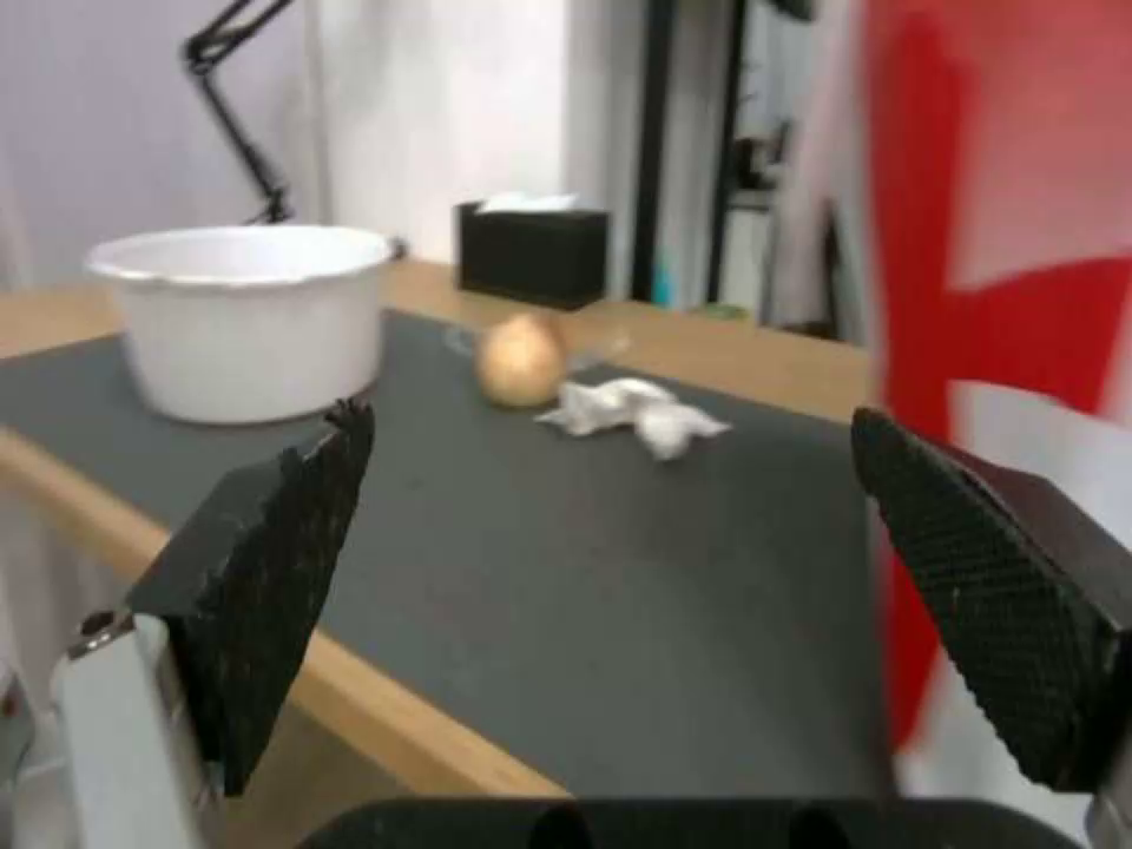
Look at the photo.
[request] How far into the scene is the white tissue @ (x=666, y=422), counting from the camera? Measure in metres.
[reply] 0.450 metres
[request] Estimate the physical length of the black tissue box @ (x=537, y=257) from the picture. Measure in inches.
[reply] 8.9 inches
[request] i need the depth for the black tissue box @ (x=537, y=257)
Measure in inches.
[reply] 32.3 inches
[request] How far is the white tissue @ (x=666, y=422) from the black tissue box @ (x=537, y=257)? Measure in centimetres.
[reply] 42.8 centimetres
